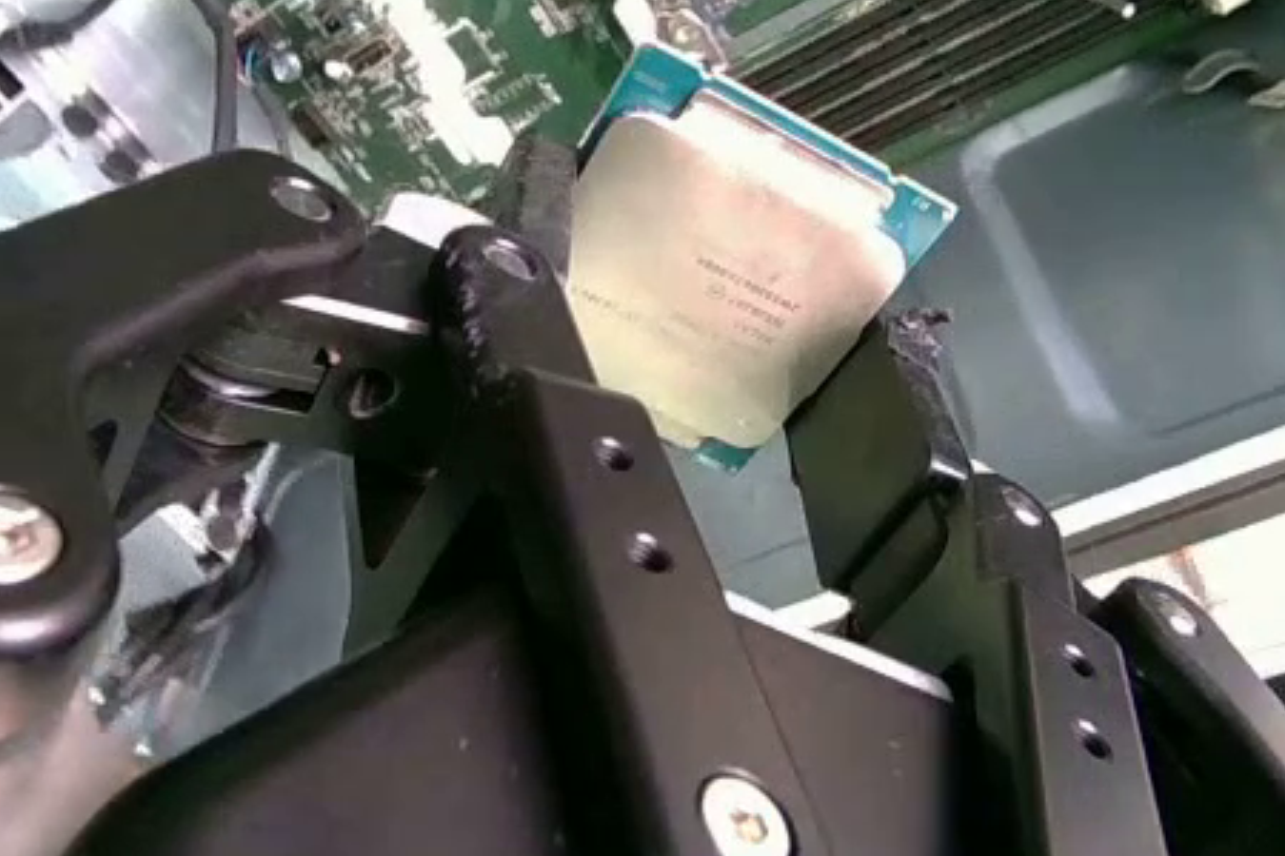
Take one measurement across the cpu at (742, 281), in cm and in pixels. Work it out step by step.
Actual size ≈ 4.1 cm
Endpoints: (575, 186), (853, 345)
Size in the image = √((853 − 575)² + (345 − 186)²) = 320 px
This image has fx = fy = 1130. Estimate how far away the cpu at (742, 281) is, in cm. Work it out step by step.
Depth = focal length × actual size ÷ size in the image = 1130 × 4.1 ÷ 320 = 14.5 cm
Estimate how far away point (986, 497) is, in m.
0.12
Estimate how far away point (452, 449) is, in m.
0.10
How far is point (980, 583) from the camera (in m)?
0.10
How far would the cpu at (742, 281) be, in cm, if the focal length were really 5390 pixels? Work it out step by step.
Depth = focal length × actual size ÷ size in the image = 5390 × 4.1 ÷ 320 = 69.1 cm
